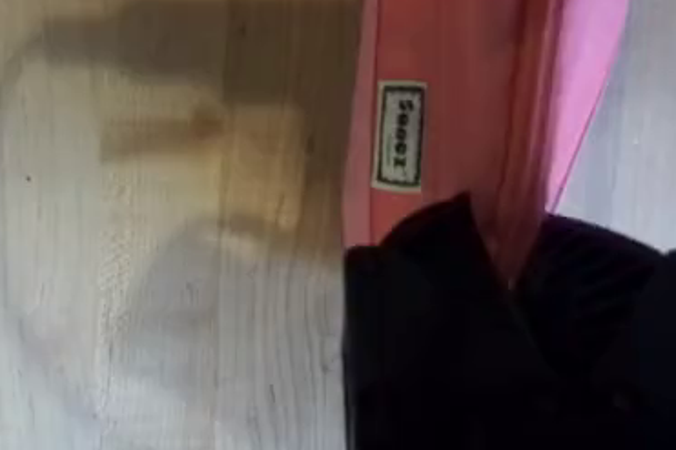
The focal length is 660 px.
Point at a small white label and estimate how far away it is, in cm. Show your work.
Position in the image: (399, 95)
Edges: (396, 190), (402, 83)
Size in the image = sqrt((402 - 396)^2 + (190 - 83)^2) = 107 px
Physical size ≈ 3.4 cm
Depth = focal length * physical size / size in the image = 660 * 3.4 / 107 = 21.0 cm
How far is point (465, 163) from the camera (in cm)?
19.1
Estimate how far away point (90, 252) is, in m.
0.259
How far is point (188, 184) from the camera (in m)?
0.261
